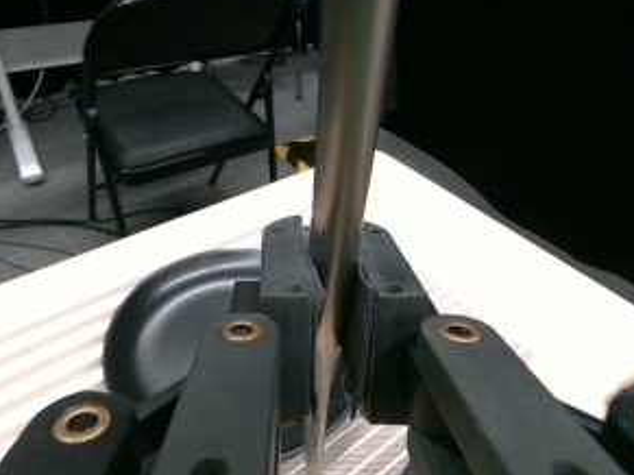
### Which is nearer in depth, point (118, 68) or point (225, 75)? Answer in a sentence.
When point (118, 68) and point (225, 75) are compared by distance to the camera, the closer is point (118, 68).

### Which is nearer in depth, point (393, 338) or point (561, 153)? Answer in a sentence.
When point (393, 338) and point (561, 153) are compared by distance to the camera, the closer is point (393, 338).

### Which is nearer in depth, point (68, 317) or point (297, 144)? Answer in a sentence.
When point (68, 317) and point (297, 144) are compared by distance to the camera, the closer is point (68, 317).

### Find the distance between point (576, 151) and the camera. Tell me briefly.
The camera is separated from point (576, 151) by 46.0 inches.

